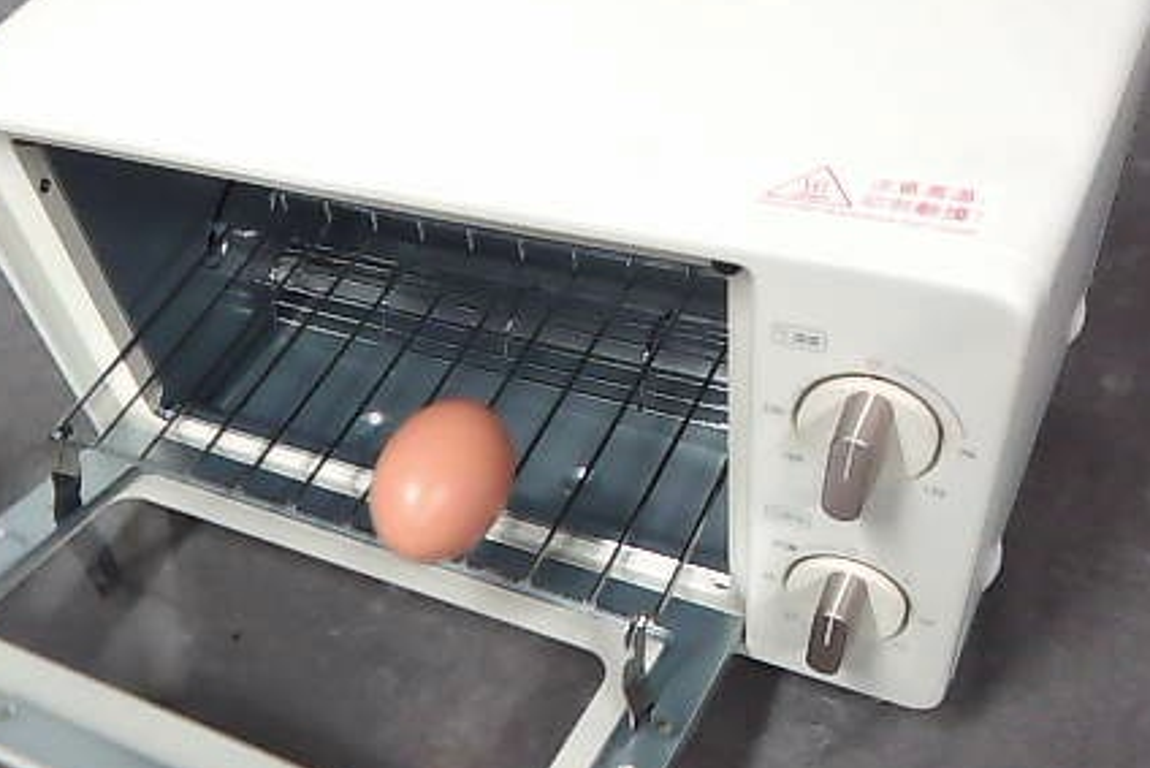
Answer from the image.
Q1. Assess: is the egg at pixel [443, 473] narrow enough for a finger spread of 2 centimeters?
A1. no

Q2. The egg at pixel [443, 473] is the destination. Which way should the toaster oven at pixel [720, 188] be pushed: left or right?
A2. left

Q3. Which way, up or down in the image, would the egg at pixel [443, 473] have to slide to end up at the toaster oven at pixel [720, 188]?
A3. up

